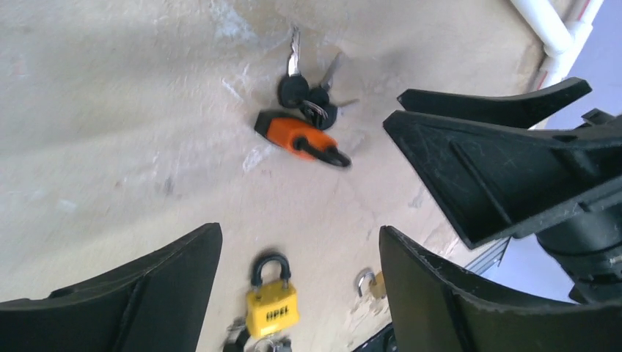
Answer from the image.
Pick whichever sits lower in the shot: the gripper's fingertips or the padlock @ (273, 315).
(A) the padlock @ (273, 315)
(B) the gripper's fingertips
A
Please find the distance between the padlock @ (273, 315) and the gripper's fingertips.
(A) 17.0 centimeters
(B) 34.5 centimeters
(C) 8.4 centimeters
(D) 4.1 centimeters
A
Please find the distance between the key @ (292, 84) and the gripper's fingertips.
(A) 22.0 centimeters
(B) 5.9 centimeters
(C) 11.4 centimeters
C
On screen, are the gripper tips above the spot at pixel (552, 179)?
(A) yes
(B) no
B
